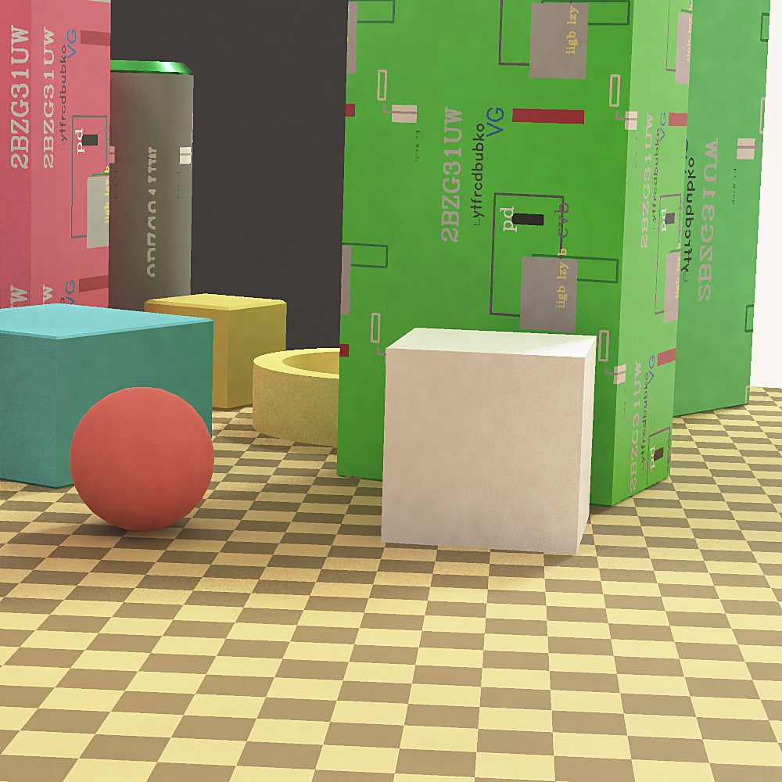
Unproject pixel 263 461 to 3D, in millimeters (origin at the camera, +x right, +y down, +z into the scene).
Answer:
(-43, 24, 674)

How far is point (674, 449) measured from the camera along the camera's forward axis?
2.371 ft

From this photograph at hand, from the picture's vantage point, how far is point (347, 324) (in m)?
0.642

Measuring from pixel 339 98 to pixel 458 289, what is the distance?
617mm

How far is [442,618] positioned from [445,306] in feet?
0.566

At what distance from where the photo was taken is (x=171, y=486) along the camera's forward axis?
1.783 feet

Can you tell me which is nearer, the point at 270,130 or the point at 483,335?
the point at 483,335

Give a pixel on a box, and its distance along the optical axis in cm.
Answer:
[84,370], 62.1 cm

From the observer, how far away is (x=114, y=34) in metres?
1.225

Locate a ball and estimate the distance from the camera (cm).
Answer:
[141,458], 54.0 cm

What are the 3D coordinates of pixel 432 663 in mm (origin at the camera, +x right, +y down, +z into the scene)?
(9, 59, 435)

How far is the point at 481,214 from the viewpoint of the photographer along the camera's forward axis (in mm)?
618

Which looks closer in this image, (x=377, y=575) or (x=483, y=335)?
(x=377, y=575)

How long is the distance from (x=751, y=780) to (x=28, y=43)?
1.460ft

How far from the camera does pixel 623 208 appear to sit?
59.9 cm

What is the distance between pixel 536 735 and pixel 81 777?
3.47 inches

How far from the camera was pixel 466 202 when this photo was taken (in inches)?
24.41

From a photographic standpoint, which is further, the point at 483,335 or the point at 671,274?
the point at 671,274

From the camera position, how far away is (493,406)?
54.5 cm
